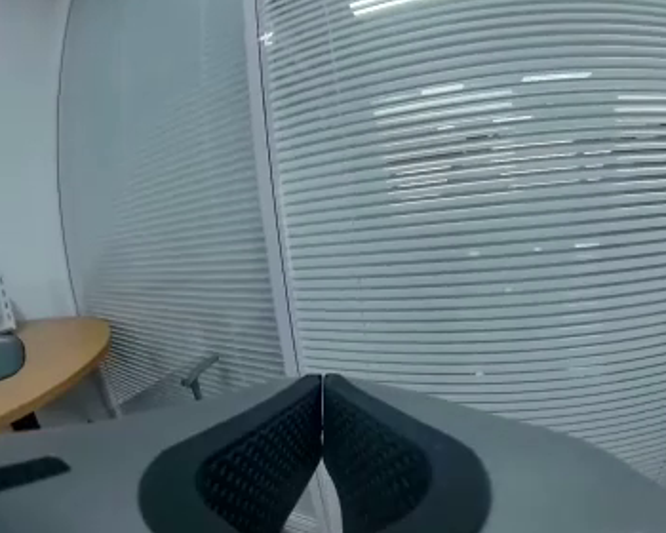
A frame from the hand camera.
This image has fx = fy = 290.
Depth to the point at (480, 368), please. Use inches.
around 17.7 in
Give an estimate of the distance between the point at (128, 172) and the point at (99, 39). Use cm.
around 57.7 cm
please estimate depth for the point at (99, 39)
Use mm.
around 648 mm
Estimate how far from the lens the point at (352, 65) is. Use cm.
around 42.0 cm
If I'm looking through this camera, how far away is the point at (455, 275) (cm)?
around 43.5 cm
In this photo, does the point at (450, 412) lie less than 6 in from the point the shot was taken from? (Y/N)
Y
